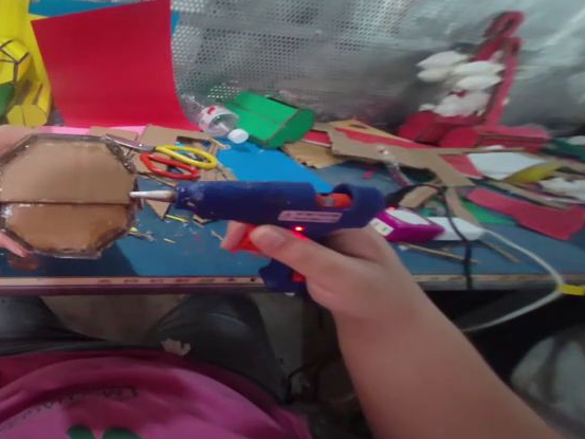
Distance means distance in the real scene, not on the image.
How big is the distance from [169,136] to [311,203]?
1.527 feet

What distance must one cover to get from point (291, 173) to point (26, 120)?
463mm

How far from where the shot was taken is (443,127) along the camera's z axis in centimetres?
104.9

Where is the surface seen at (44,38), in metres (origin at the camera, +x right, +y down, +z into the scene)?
(-0.382, -0.434, 0.470)

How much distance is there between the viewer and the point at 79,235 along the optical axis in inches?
6.57

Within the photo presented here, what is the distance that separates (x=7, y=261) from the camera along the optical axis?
9.20 inches

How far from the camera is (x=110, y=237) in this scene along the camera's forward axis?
0.180 meters

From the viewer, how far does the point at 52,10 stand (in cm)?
45.6

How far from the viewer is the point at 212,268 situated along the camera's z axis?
36.6 centimetres

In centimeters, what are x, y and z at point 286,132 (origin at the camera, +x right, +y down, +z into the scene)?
(-0.4, -20.9, 70.5)

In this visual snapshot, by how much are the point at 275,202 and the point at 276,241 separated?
1.11 inches

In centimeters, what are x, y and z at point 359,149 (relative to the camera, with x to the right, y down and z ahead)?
(11.2, -17.5, 79.3)

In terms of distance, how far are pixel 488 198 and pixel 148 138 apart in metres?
0.573

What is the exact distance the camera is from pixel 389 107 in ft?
3.981

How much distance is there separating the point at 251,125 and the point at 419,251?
0.382 metres

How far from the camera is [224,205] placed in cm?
19.1

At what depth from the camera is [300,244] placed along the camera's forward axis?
0.213m
